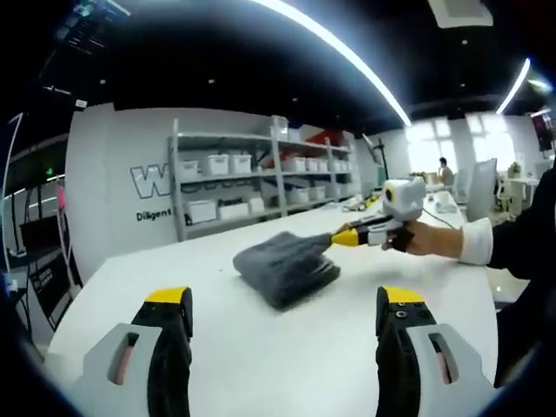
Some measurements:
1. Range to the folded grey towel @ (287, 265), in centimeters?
31.5 cm
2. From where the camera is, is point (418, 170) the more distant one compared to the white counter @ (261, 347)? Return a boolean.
true
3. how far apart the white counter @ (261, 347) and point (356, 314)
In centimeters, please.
14.2 cm
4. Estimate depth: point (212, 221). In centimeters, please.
229.0 cm
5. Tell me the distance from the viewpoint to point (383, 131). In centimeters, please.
523.3 cm
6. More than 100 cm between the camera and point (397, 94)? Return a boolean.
true
